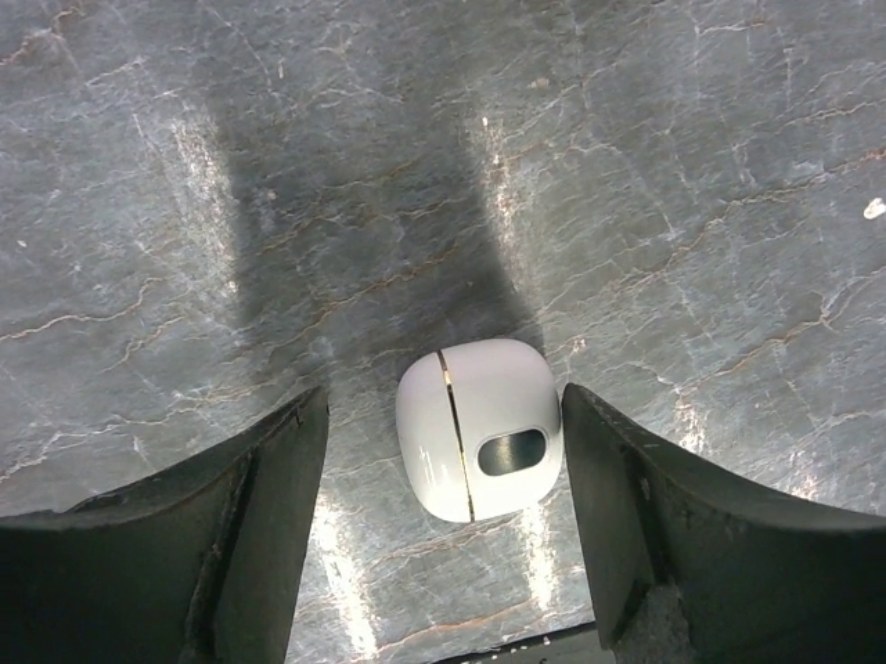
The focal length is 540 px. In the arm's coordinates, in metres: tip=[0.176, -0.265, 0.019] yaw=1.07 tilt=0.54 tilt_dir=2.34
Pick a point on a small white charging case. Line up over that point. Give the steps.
Small white charging case: at (478, 404)
Spot straight below the gripper: (445, 401)
Offset right in the image ≈ 0.007 m
Offset up in the image ≈ 0.005 m
Image right, in the arm's axes = (cos(yaw), sin(yaw)) = (cos(1.07), sin(1.07)) = (0.480, 0.877)
Image up, in the arm's axes = (-sin(yaw), cos(yaw)) = (-0.877, 0.480)
Move = offset right × image right + offset up × image up = 0.007 × (0.480, 0.877) + 0.005 × (-0.877, 0.480) = (-0.001, 0.009) m
Target = tip + move = (0.176, -0.265) + (-0.001, 0.009) = (0.175, -0.256) m
Length of the move = √((-0.001)² + 0.009²) = 0.009 m
Already lined up (within 0.02 m)? 0.009 < 0.02, so yes
